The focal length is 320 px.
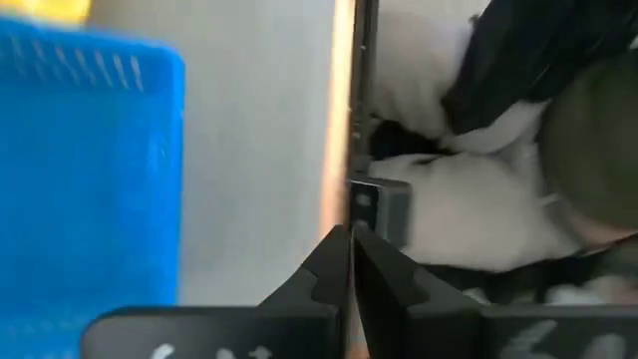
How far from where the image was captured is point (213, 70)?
8.58 inches

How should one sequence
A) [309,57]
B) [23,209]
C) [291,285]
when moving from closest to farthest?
[291,285] → [23,209] → [309,57]

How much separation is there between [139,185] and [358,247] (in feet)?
0.572

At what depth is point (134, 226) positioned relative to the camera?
20.7 centimetres

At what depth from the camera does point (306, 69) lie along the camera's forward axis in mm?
250

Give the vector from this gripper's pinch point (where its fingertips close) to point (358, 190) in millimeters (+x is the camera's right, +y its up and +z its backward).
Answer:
(17, 13, -131)

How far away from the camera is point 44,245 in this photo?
187mm

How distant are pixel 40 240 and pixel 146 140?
82 mm

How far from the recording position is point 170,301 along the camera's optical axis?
185 millimetres

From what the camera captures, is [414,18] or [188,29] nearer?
[188,29]

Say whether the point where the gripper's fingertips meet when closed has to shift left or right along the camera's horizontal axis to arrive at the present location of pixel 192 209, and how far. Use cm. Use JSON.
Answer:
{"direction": "left", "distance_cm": 10.2}

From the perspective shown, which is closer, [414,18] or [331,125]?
[331,125]

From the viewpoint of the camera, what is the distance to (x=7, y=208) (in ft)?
0.581

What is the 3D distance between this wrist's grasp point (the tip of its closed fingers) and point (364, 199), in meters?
0.127

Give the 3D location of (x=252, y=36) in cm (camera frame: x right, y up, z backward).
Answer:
(-4.9, 10.3, -22.6)

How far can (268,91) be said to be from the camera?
240 millimetres

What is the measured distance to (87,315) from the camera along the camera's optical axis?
0.196m

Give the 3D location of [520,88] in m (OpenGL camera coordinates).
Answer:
(0.274, 0.130, -0.441)

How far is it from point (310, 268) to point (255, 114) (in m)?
0.185

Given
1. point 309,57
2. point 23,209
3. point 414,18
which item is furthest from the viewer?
point 414,18

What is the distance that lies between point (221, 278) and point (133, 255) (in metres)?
0.065

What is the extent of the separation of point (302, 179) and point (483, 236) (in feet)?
1.275

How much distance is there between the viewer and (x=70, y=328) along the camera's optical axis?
0.190 metres

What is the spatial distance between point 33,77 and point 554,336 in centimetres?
24.3

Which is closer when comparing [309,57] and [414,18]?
[309,57]

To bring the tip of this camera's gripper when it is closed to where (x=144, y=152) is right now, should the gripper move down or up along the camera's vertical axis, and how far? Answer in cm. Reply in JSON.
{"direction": "up", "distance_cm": 3.9}

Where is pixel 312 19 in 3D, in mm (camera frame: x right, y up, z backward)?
(-7, 124, -245)
